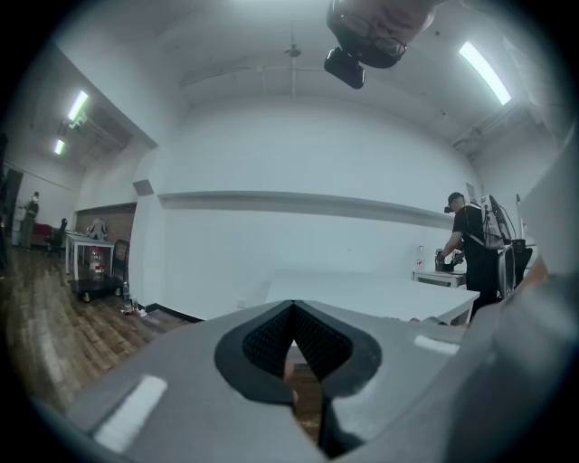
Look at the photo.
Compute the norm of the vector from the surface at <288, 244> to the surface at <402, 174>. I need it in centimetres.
146.5

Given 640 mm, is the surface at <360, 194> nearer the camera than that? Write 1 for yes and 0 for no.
0

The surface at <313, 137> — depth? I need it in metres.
1.250

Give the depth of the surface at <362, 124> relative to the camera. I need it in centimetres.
127.4

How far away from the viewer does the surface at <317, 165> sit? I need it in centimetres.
120.5

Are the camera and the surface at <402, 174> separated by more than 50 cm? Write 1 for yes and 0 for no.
1

